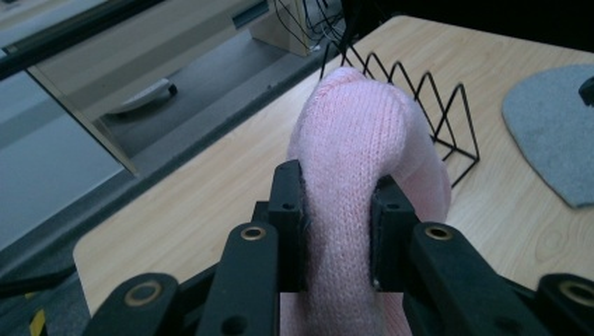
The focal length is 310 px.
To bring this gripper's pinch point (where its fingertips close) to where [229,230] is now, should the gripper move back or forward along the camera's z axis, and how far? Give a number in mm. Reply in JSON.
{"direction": "forward", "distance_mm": 305}

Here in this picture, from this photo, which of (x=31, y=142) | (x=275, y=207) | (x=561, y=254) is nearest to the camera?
(x=275, y=207)

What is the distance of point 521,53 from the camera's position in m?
0.53

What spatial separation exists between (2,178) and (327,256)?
1501 mm

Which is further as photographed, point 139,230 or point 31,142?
point 31,142

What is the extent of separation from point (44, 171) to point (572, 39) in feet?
6.76

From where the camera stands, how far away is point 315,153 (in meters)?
0.10

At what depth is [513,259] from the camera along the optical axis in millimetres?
317

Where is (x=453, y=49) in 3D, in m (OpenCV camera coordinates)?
(0.295, -0.225, 0.573)

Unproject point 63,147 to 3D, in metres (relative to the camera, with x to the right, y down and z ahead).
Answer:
(-0.927, -0.081, 1.195)

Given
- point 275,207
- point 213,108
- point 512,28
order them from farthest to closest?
point 213,108
point 512,28
point 275,207

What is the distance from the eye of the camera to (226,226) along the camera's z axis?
1.391ft

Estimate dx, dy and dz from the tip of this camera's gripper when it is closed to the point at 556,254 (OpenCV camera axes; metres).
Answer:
(0.258, 0.081, 0.198)

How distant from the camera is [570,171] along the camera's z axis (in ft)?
1.18

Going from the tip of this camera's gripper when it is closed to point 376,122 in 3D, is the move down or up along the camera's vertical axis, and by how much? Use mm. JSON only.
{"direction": "up", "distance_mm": 22}

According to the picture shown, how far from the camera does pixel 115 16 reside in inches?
33.40

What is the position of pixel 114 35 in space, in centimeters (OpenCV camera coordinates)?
(-70.3, -50.9, 115.6)

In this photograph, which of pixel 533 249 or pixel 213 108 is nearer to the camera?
pixel 533 249

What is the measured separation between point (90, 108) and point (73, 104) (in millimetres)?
59

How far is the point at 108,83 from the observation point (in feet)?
4.00

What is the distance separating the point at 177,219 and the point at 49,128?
1.04m

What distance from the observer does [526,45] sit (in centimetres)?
53.7

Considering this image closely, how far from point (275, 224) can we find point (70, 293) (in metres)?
1.42

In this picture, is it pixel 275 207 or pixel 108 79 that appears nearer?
pixel 275 207

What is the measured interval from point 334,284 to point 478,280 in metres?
0.04

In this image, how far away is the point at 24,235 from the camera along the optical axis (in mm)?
1251

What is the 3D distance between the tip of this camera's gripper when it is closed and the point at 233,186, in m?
0.37
